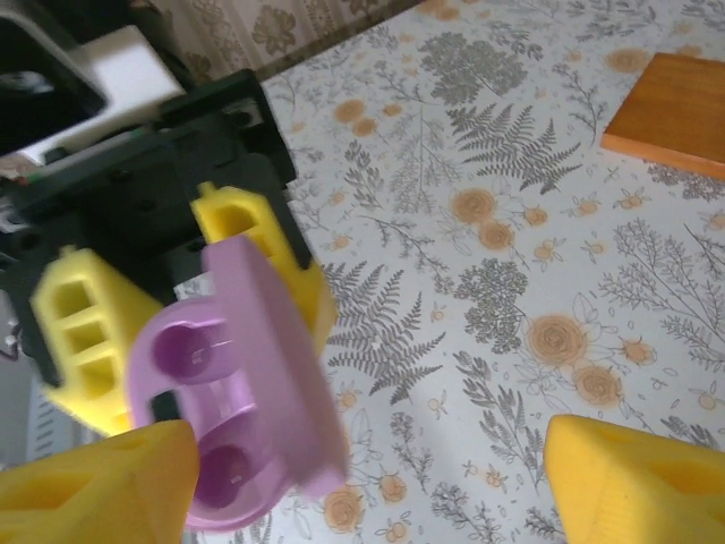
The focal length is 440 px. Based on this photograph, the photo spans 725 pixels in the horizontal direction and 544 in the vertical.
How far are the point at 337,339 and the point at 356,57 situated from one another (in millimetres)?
407

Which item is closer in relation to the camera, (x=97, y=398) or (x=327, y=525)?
(x=97, y=398)

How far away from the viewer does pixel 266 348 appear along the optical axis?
0.298ft

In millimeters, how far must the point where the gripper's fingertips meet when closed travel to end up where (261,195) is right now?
81

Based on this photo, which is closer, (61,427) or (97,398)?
(97,398)

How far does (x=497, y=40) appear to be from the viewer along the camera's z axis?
53.3cm

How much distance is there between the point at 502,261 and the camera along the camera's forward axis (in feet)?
1.243

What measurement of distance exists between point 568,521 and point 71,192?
0.540ft

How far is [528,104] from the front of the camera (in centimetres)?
46.5

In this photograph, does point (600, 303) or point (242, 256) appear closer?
point (242, 256)

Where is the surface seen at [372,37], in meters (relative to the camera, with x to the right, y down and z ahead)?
(0.009, -0.323, 0.607)

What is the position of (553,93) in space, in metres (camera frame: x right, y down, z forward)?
(0.198, -0.188, 0.463)

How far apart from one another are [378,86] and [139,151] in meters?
0.457

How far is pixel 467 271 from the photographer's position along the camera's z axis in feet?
1.258

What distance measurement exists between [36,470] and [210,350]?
0.141 ft

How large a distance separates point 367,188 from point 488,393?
24.1 centimetres

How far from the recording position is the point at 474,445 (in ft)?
1.020

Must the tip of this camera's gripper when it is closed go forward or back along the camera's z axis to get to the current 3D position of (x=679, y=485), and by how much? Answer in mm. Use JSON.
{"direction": "back", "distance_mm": 21}

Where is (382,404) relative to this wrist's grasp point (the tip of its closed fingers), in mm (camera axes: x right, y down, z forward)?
(12, 67, 250)

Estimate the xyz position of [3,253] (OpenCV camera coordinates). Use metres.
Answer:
(-0.113, -0.006, 0.136)

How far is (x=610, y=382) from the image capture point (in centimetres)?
30.8

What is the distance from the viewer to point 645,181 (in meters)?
0.381

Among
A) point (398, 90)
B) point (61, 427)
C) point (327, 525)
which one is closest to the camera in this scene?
point (327, 525)

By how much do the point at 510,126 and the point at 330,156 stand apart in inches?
7.76

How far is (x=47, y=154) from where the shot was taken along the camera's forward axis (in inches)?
5.78

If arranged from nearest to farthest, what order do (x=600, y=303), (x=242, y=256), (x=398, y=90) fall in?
(x=242, y=256) → (x=600, y=303) → (x=398, y=90)

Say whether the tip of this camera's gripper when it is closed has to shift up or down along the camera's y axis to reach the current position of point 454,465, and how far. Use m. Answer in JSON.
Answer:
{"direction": "down", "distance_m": 0.100}
